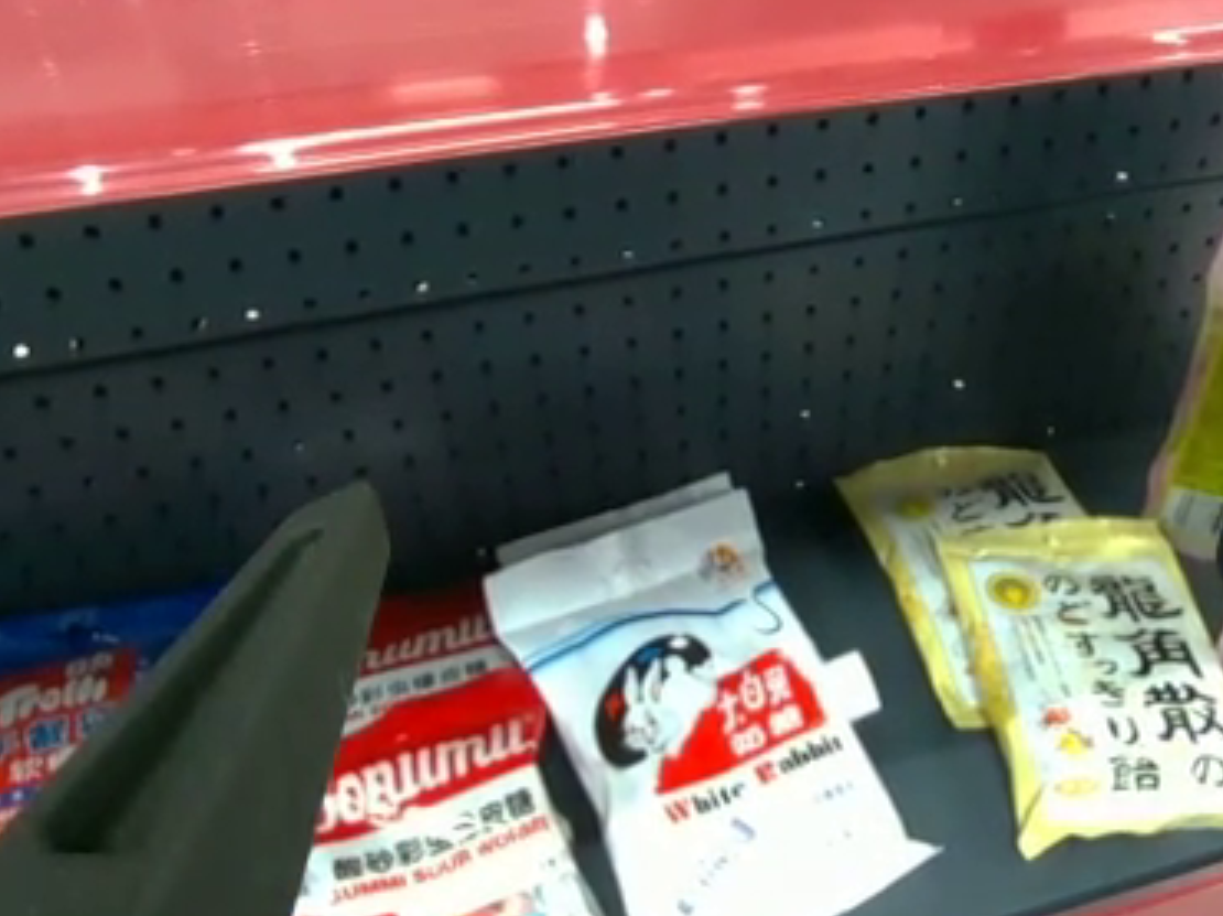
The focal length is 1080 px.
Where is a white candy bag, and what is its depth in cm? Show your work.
Location: (646, 623)
Endpoints: (590, 790), (821, 668)
Apparent size = sqrt((821 - 590)^2 + (790 - 668)^2) = 261 px
True size ≈ 12.3 cm
Depth = focal length * true size / apparent size = 1080 * 12.3 / 261 = 50.9 cm
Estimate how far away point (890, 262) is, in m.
0.58
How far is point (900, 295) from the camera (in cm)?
59.2
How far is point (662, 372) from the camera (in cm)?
57.8
